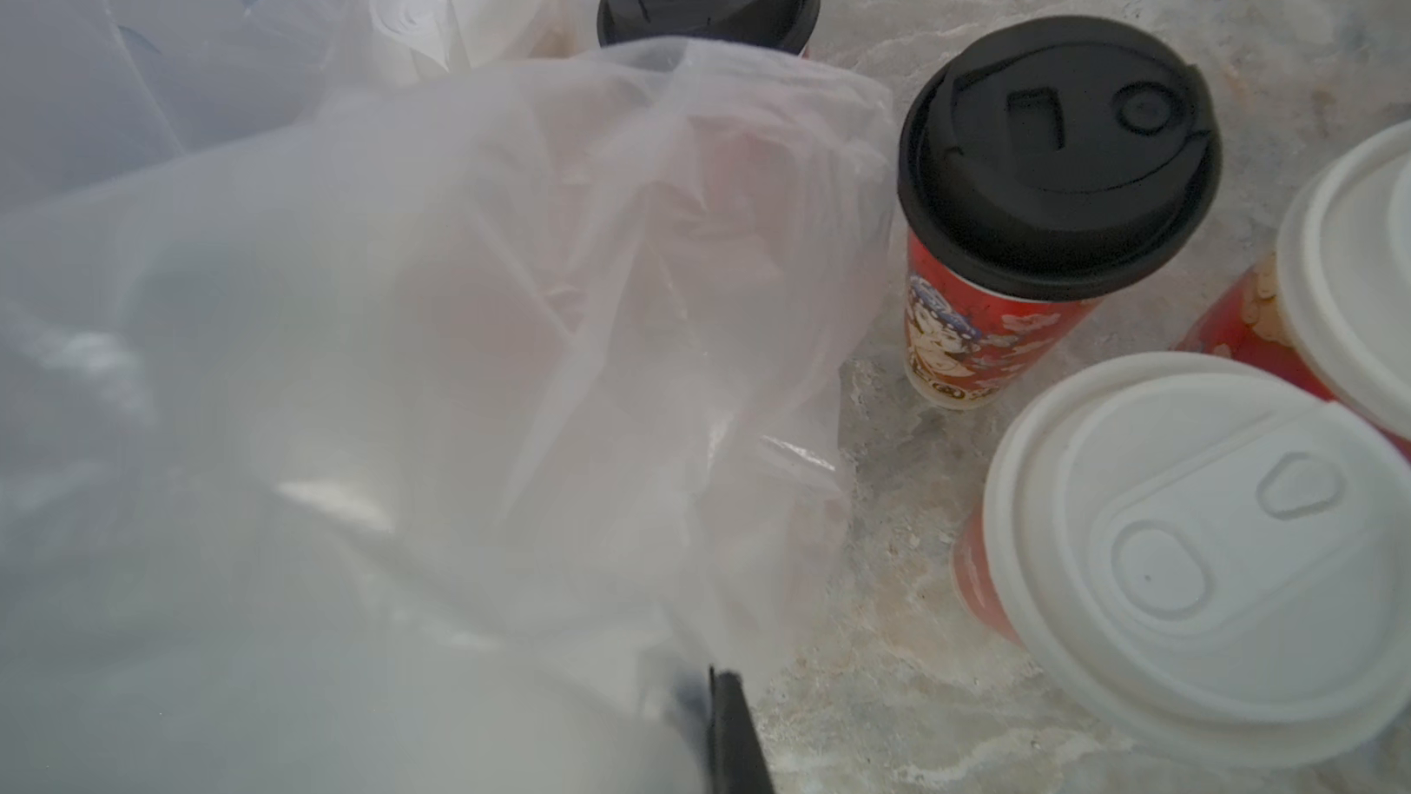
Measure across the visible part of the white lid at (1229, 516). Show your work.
Real span ≈ 8.3 cm
Edges: (1137, 733), (1286, 383)
Span in pixels = √((1286 − 1137)² + (733 − 383)²) = 380 px
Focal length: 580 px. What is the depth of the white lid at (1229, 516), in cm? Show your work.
Depth = focal length × real span / span in pixels = 580 × 8.3 / 380 = 12.7 cm
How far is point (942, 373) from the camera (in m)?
0.282
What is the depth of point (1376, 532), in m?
0.126
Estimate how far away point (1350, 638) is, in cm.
12.2
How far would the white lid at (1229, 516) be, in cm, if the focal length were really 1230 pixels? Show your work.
Depth = focal length × real span / span in pixels = 1230 × 8.3 / 380 = 26.9 cm
